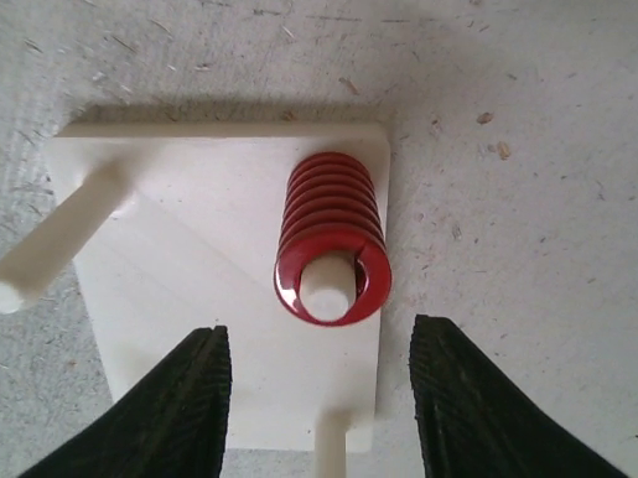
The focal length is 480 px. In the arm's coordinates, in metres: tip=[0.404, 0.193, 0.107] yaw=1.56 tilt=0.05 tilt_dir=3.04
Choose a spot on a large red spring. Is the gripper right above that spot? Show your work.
Large red spring: at (331, 214)
Going straight down, the gripper lands at: (312, 286)
Error right in the picture ~ 0.005 m
Error up in the picture ~ 0.011 m
Picture right, in the arm's axes = (cos(yaw), sin(yaw)) = (cos(1.56), sin(1.56)) = (0.011, 1.000)
Picture up, in the arm's axes = (-sin(yaw), cos(yaw)) = (-1.000, 0.011)
Move = error right * picture right + error up * picture up = 0.005 * (0.011, 1.000) + 0.011 * (-1.000, 0.011) = (-0.011, 0.005) m
Target = tip + move = (0.404, 0.193) + (-0.011, 0.005) = (0.393, 0.198) m
Length of the move = sqrt((-0.011)**2 + 0.005**2) = 0.012 m
Lined up (within 0.02 m)? 0.012 < 0.02, so yes
